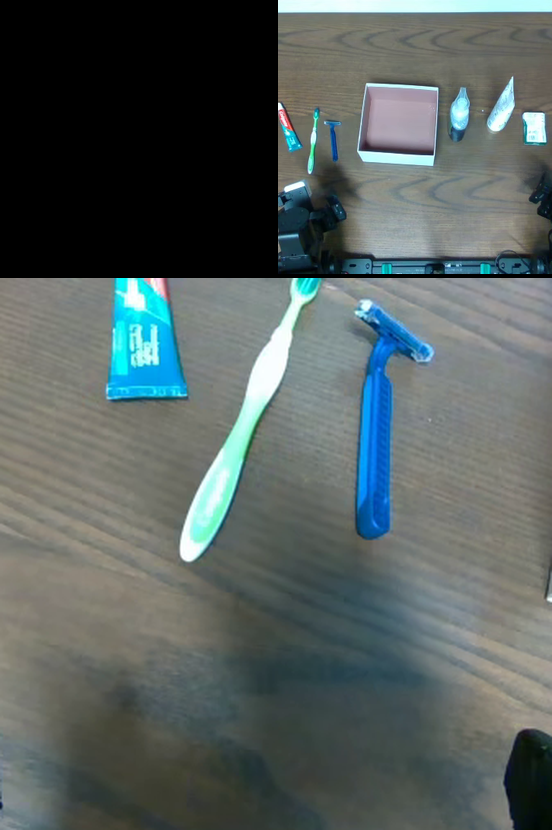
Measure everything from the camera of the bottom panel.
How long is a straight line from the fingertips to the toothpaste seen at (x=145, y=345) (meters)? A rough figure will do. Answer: 0.20 meters
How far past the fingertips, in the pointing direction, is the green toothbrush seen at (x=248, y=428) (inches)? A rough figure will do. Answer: 6 inches
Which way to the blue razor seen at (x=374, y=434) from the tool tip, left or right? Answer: right
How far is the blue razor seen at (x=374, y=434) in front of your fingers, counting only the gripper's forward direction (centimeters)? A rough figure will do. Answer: 17 centimeters
